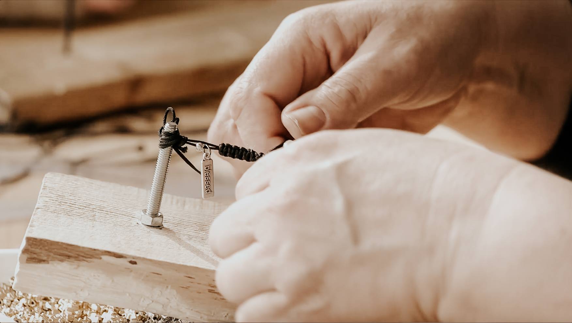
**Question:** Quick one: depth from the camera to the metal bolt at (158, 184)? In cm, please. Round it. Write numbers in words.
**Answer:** thirty-three centimetres

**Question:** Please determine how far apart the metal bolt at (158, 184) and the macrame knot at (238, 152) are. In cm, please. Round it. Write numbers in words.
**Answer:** four centimetres

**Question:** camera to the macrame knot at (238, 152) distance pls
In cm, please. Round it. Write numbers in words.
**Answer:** thirty-four centimetres

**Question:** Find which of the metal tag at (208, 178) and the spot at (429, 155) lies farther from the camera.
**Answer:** the metal tag at (208, 178)

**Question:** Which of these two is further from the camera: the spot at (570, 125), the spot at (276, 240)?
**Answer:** the spot at (570, 125)

